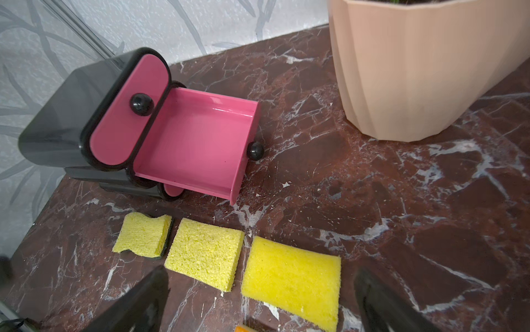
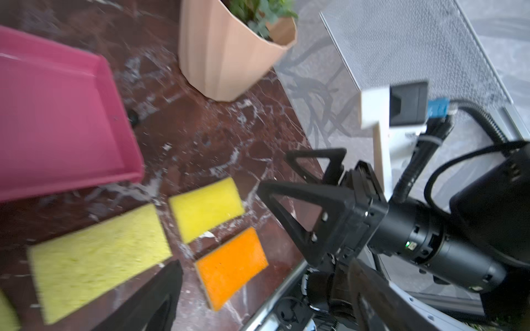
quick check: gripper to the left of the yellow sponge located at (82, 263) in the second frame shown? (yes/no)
No.

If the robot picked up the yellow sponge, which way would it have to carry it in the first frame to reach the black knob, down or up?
Up.

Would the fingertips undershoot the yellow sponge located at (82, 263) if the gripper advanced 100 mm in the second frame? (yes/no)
No.

